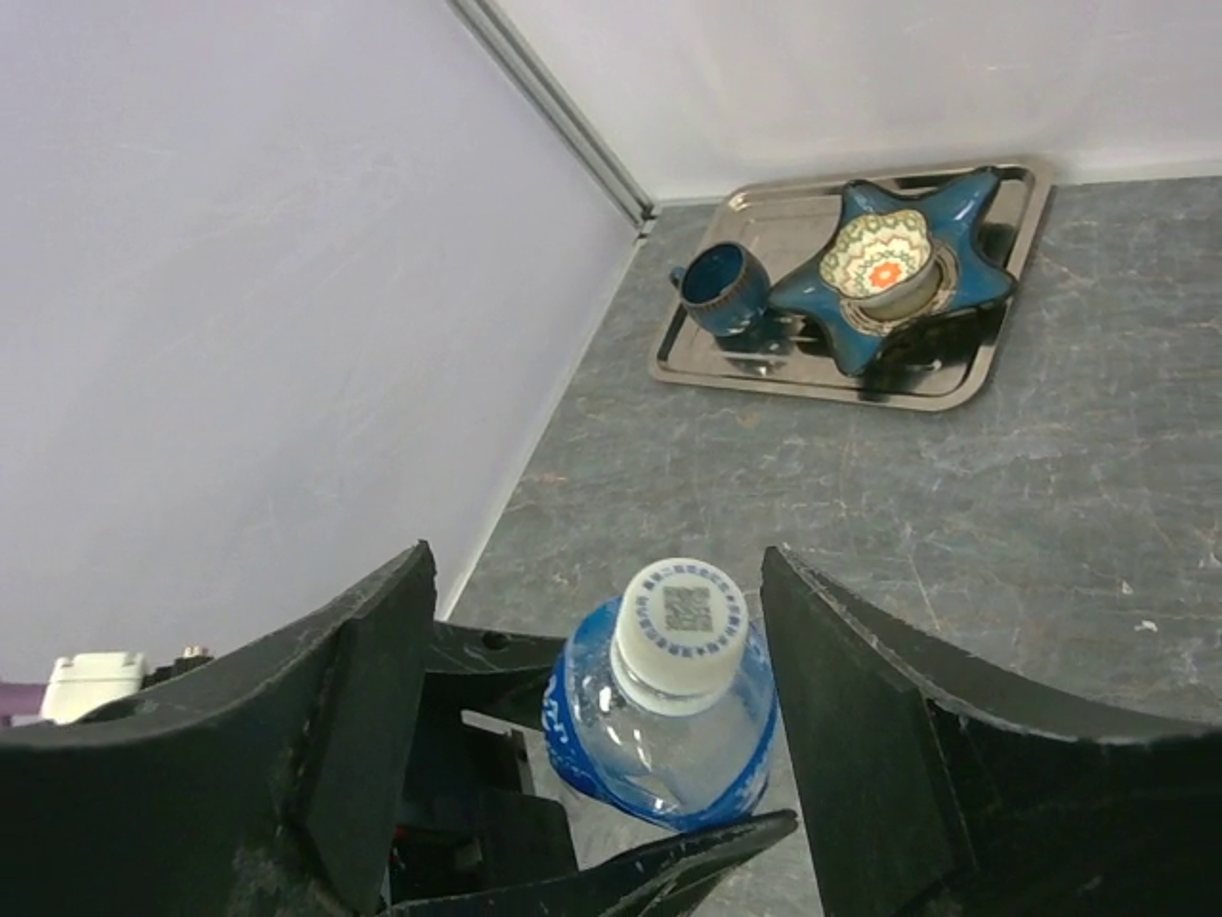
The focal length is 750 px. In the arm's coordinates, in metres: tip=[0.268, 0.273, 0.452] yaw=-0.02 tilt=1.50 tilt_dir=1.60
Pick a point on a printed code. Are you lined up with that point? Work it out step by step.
Printed code: pixel (690, 616)
Going straight down, the gripper lands at: (685, 620)
Error right in the picture ≈ 0.001 m
Error up in the picture ≈ 0.001 m
Picture right, in the arm's axes = (cos(yaw), sin(yaw)) = (cos(-0.02), sin(-0.02)) = (1.000, -0.020)
Picture up, in the arm's axes = (-sin(yaw), cos(yaw)) = (0.020, 1.000)
Move = error right · picture right + error up · picture up = 0.001 · (1.000, -0.020) + 0.001 · (0.020, 1.000) = (0.001, 0.001) m
New position = tip + move = (0.268, 0.273) + (0.001, 0.001) = (0.269, 0.274) m
Distance to move = √(0.001² + 0.001²) = 0.001 m
Lined up (within 0.02 m)? 0.001 < 0.02, so yes
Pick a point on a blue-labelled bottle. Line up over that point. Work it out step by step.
Blue-labelled bottle: pixel (659, 702)
Going straight down, the gripper lands at: (685, 620)
Error right in the picture ≈ -0.016 m
Error up in the picture ≈ -0.012 m
Picture right, in the arm's axes = (cos(yaw), sin(yaw)) = (cos(-0.02), sin(-0.02)) = (1.000, -0.020)
Picture up, in the arm's axes = (-sin(yaw), cos(yaw)) = (0.020, 1.000)
Move = error right · picture right + error up · picture up = -0.016 · (1.000, -0.020) + (-0.012) · (0.020, 1.000) = (-0.016, -0.012) m
New position = tip + move = (0.268, 0.273) + (-0.016, -0.012) = (0.252, 0.261) m
Distance to move = √((-0.016)² + (-0.012)²) = 0.02000 m
Lined up before the move (within 0.02 m)? 0.02000 ≥ 0.02, so no
